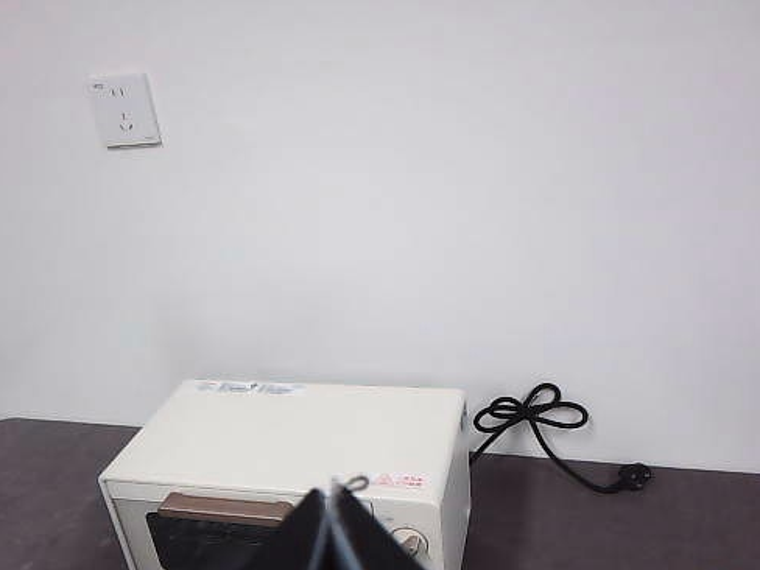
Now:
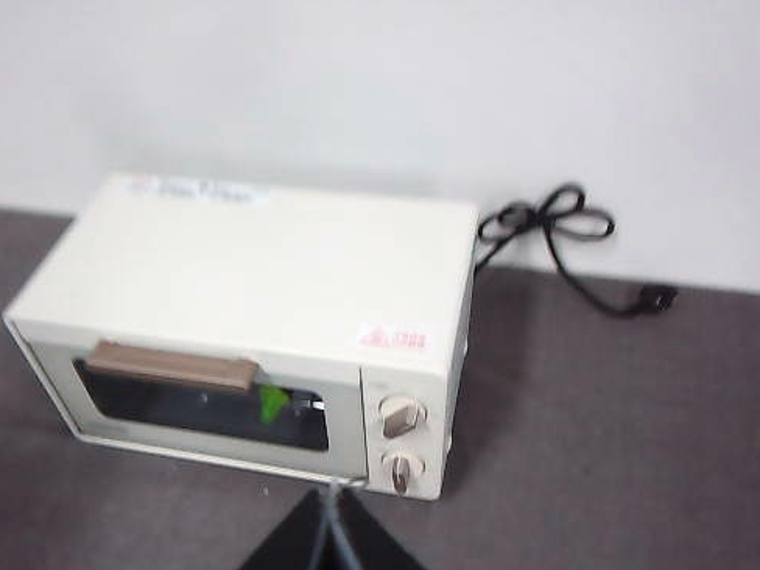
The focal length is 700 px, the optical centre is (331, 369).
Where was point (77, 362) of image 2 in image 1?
[150, 515]
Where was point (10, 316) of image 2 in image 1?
[103, 477]
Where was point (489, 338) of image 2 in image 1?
[492, 512]
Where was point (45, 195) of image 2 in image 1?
[124, 411]
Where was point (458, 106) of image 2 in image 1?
[449, 328]
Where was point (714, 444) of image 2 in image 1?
out of view
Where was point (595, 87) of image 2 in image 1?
[551, 311]
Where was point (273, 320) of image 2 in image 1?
[305, 472]
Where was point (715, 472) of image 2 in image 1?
out of view
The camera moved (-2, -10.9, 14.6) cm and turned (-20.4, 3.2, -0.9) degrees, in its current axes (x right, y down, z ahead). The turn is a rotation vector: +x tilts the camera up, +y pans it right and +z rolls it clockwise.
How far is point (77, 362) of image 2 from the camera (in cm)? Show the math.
Same point in image 1: (150, 515)
Lens distortion: small
Corrected for the turn = (150, 515) rotated by (20.4, -3.2, 0.9) degrees = (109, 260)
Parallax in y = 260 - 362 = -102 px
Pixels from centre = 260 - 369 = -109 px
Depth = (focal length × move down - pixels from centre × move ahead) / parallax = (700 × (-10.9) - (-109) × 14.6) / (-102) = (-7630 - (-1591.4)) / (-102) = -6038.6 / (-102) = 59.2 cm
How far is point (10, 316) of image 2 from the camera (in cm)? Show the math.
Same point in image 1: (103, 477)
Lens distortion: small
Corrected for the turn = (103, 477) rotated by (20.4, -3.2, 0.9) degrees = (56, 220)
Parallax in y = 220 - 316 = -96 px
Pixels from centre = 220 - 369 = -149 px
Depth = (focal length × move down - pixels from centre × move ahead) / parallax = (700 × (-10.9) - (-149) × 14.6) / (-96) = (-7630 - (-2175.4)) / (-96) = -5454.6 / (-96) = 56.8 cm
